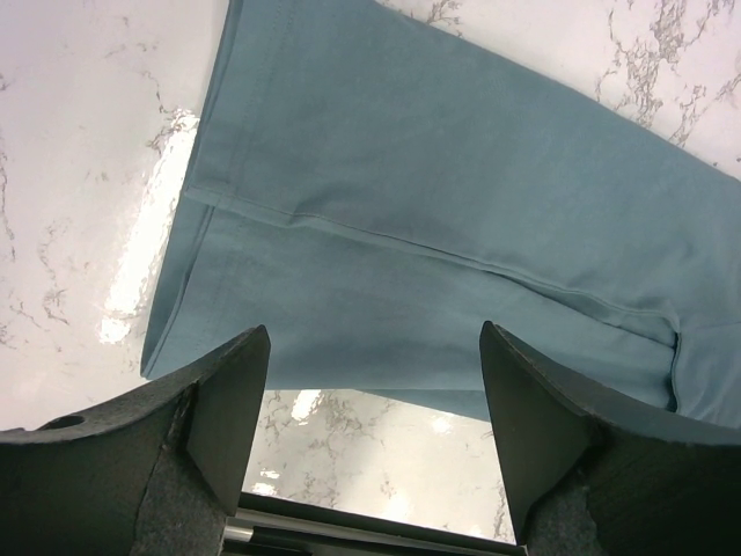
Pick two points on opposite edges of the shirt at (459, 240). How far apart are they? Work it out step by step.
True size ≈ 24.3 cm
Edge pixels: (439, 409), (483, 50)
Size in the image = sqrt((483 - 439)^2 + (409 - 50)^2) = 362 px
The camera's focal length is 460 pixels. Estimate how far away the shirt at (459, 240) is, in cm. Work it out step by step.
Distance from the camera = focal length * true size / size in the image = 460 * 24.3 / 362 = 30.9 cm
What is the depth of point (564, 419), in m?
0.082
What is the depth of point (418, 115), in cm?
27.1
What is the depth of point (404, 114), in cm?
26.9
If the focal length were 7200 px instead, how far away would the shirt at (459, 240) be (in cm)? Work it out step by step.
Distance from the camera = focal length * true size / size in the image = 7200 * 24.3 / 362 = 483.3 cm
